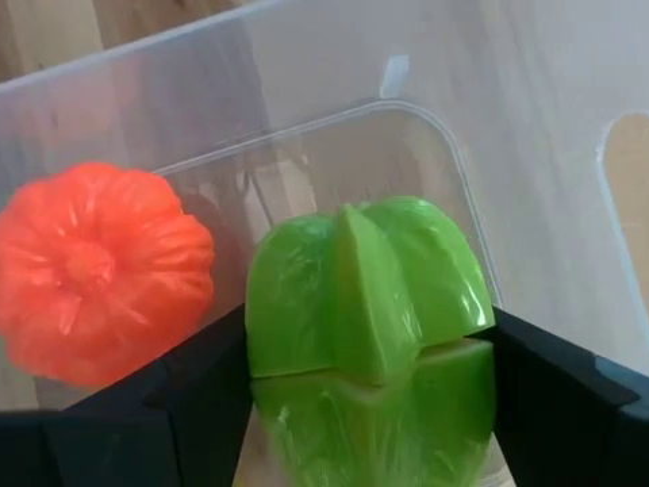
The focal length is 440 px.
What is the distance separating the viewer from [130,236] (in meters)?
0.105

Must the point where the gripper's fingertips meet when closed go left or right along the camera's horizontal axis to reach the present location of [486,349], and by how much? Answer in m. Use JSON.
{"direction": "right", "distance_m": 0.020}

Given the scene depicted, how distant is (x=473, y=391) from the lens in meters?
0.082

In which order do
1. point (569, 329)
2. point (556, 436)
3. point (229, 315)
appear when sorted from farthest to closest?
1. point (569, 329)
2. point (229, 315)
3. point (556, 436)

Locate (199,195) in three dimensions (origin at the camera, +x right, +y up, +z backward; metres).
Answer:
(-0.038, 0.015, -0.134)

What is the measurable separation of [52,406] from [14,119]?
89 mm

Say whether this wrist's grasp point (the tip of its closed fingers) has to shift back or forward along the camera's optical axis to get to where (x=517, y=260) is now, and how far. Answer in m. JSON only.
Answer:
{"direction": "forward", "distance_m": 0.024}

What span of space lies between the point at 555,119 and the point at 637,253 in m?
0.048

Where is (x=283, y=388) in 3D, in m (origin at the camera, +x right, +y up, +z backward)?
(-0.008, -0.027, -0.082)

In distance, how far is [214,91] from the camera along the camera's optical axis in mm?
134

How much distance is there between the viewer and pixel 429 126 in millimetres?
134

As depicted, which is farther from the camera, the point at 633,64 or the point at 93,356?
the point at 633,64

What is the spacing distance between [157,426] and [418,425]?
0.046 m

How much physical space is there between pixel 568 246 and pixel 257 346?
10.1 centimetres

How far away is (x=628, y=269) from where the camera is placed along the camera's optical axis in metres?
0.133

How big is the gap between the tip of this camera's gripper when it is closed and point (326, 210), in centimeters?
3.9

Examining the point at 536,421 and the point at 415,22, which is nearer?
the point at 536,421

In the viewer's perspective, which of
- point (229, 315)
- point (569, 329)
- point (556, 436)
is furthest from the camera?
point (569, 329)

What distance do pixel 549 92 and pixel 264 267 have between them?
0.107 meters

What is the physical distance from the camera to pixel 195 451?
0.066 meters

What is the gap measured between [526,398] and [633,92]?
0.361 feet

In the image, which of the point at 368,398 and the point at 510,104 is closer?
the point at 368,398

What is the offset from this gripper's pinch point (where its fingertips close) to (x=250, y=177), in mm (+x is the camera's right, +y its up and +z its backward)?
(-33, 39, -25)

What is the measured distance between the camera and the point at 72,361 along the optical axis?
0.101 meters

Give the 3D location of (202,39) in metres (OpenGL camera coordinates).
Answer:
(-0.038, 0.063, -0.134)

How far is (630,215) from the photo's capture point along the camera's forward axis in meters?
0.133

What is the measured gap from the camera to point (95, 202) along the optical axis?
0.105 metres
